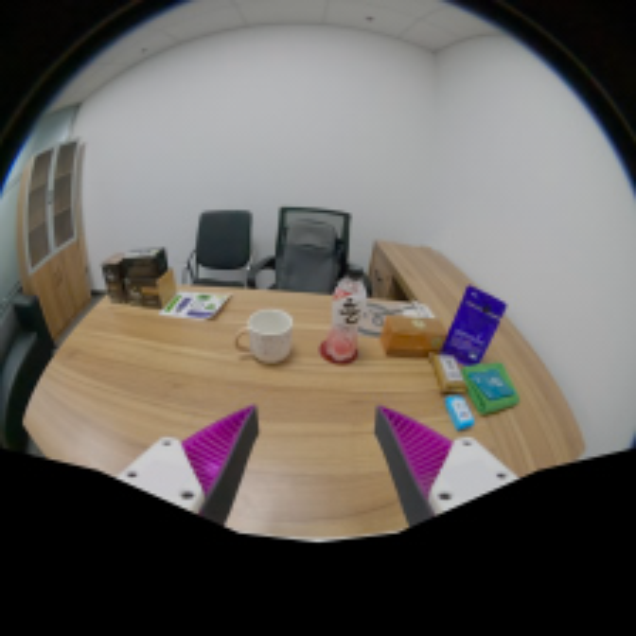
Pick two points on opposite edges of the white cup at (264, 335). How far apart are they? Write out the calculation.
Actual size ~ 11.2 cm
Edges: (264, 310), (264, 362)
Size in the image = 362 - 310 = 52 px
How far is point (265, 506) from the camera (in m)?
0.271
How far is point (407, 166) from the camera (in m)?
1.465
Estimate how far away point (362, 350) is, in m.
0.586
